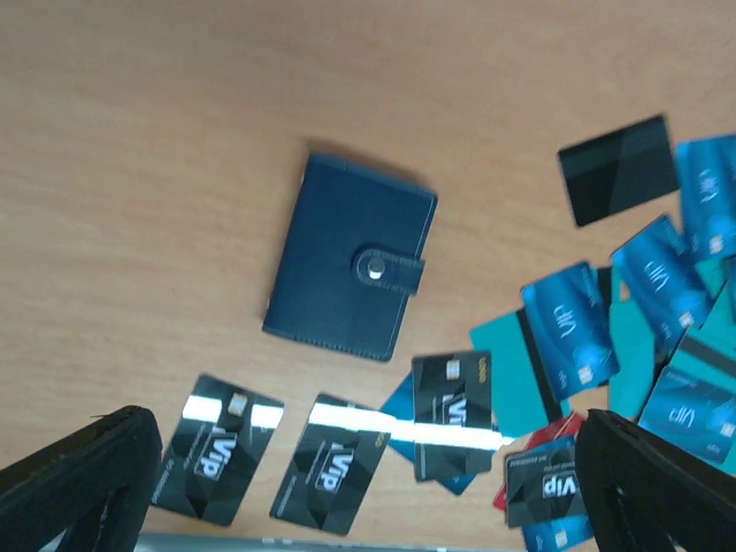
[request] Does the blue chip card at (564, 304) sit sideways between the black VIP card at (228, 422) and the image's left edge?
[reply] no
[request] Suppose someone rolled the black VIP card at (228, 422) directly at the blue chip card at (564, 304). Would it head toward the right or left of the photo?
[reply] right
